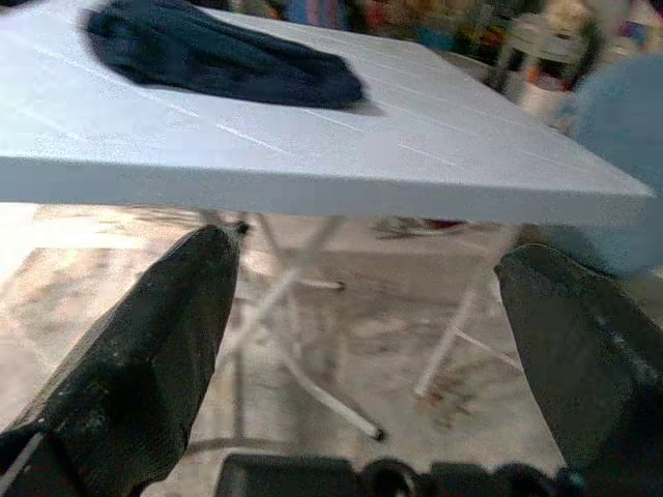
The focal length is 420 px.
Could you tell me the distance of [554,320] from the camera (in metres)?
0.079

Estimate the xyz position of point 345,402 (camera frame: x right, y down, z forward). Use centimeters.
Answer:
(3.4, 38.1, 101.3)

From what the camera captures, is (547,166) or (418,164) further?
(547,166)

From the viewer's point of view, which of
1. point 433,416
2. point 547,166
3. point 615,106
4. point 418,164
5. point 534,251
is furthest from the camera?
point 433,416

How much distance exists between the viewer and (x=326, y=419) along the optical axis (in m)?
0.967

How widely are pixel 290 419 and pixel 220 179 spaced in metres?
0.754

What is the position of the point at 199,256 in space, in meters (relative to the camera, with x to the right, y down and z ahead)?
(-0.026, 0.002, 0.081)

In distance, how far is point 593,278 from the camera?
0.251ft

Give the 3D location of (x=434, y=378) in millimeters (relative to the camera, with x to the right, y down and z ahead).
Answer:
(278, 359, 1125)

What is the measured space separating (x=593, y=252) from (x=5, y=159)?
3.348 ft

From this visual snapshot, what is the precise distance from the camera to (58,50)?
0.514m

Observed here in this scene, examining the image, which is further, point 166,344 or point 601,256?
point 601,256

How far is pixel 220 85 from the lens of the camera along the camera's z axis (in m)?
0.481

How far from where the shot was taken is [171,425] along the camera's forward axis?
0.064m

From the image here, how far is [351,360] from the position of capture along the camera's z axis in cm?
111.7

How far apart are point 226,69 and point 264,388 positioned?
0.752m

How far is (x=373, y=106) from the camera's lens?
54.7 centimetres

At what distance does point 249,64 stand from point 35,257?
108.4 centimetres

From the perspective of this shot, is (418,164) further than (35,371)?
No

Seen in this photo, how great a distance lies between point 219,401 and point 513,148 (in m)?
0.811

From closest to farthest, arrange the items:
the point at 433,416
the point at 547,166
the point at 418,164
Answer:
1. the point at 418,164
2. the point at 547,166
3. the point at 433,416

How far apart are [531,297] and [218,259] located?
66 mm

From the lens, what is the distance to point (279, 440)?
35.71 inches
